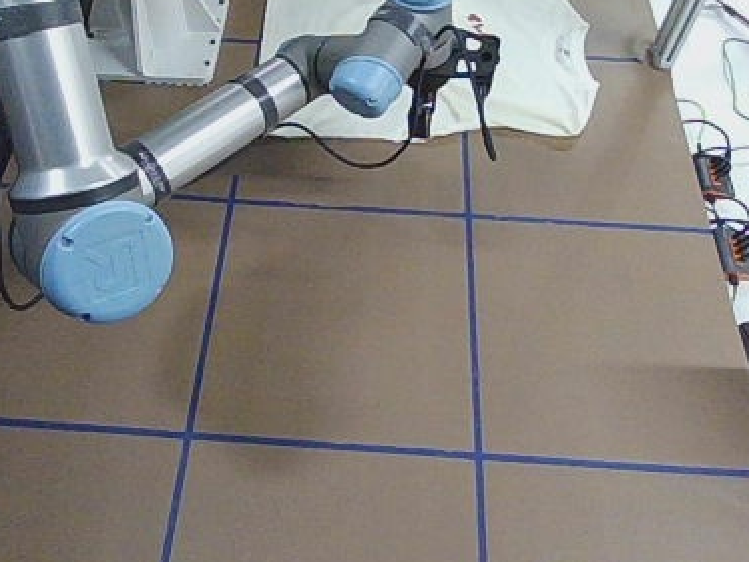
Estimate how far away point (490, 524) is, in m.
0.955
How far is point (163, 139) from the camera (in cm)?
84.2
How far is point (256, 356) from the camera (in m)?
1.088
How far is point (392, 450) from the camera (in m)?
1.007
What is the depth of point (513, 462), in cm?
100.0
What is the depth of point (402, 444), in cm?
101.1
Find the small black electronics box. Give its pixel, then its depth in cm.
(711, 169), 138.0 cm
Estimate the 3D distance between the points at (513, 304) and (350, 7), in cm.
74.1
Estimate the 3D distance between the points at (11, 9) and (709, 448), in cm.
99.7
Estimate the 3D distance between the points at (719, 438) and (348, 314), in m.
0.543
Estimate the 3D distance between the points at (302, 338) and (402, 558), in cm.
33.4
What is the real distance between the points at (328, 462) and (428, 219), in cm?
43.6
